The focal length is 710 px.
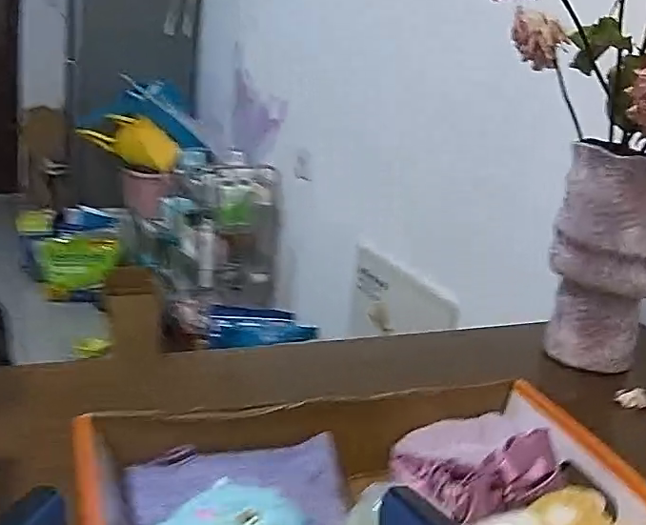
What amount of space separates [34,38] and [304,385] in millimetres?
4285

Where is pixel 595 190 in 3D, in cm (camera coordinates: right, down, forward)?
(28.5, -7.8, 70.3)

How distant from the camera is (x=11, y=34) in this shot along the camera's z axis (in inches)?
162.89

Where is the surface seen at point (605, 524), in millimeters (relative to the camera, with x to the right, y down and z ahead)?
(173, 150, 382)

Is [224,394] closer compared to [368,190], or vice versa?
[224,394]

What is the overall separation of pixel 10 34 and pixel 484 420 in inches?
176.31

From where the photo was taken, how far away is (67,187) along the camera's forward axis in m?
3.214

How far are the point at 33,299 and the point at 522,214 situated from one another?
2178 millimetres

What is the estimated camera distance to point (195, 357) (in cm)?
68.6

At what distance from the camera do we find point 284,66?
2.170m

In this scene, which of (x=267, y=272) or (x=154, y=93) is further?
(x=154, y=93)

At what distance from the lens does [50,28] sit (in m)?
4.215

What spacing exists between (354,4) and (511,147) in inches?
27.91

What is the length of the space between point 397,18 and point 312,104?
0.491 metres

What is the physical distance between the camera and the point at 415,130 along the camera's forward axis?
4.999ft

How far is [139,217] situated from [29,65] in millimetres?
2157

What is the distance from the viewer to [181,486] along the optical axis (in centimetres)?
42.1

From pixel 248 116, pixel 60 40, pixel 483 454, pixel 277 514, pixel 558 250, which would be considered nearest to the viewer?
pixel 277 514

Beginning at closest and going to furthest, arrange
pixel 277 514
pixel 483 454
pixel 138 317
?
pixel 277 514, pixel 483 454, pixel 138 317

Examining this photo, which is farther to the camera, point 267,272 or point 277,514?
point 267,272

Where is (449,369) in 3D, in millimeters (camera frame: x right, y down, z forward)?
(132, 108, 726)

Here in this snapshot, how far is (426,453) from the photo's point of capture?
0.490 meters

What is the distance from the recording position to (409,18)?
151.3cm
